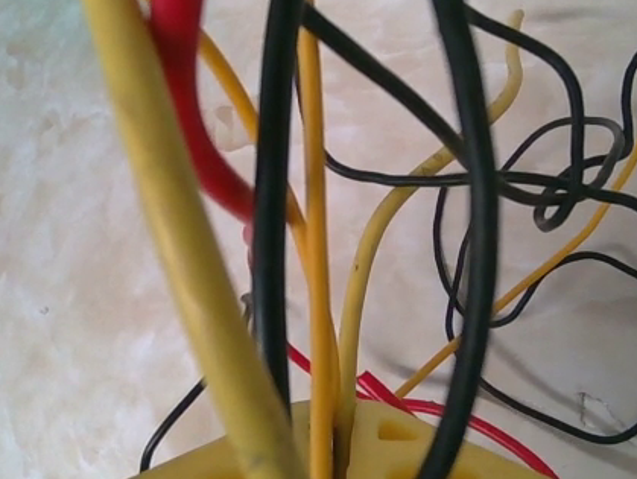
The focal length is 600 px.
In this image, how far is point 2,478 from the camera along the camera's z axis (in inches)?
9.86

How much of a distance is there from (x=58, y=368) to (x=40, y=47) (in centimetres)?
20.8

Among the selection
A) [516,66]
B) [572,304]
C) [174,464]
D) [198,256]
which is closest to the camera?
[198,256]

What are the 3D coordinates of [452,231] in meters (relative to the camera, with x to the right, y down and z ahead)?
(0.039, -0.002, 0.176)

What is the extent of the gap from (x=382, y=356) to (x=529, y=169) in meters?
0.068

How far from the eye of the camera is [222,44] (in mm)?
262

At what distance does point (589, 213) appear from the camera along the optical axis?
0.510ft

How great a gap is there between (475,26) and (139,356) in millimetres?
169

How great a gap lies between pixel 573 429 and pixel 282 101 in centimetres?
12.3

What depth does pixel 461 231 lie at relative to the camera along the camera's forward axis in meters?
0.174

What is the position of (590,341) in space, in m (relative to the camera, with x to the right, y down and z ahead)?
(0.067, 0.025, 0.147)

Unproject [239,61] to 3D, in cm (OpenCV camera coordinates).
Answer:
(-3.4, -7.6, 25.2)

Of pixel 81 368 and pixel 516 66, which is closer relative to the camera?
pixel 516 66

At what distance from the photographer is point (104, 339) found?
0.799 ft

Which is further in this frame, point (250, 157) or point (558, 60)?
point (250, 157)

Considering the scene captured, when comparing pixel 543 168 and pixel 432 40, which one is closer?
pixel 543 168

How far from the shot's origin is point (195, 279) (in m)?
0.042

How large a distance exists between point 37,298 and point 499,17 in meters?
0.229

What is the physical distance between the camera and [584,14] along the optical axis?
17.3cm

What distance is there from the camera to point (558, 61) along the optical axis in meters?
0.171

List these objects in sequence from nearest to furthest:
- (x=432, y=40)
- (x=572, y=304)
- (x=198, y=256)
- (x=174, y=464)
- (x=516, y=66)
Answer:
(x=198, y=256)
(x=174, y=464)
(x=572, y=304)
(x=516, y=66)
(x=432, y=40)

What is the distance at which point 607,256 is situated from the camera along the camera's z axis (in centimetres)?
14.8

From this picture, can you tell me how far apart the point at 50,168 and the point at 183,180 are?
0.295 metres
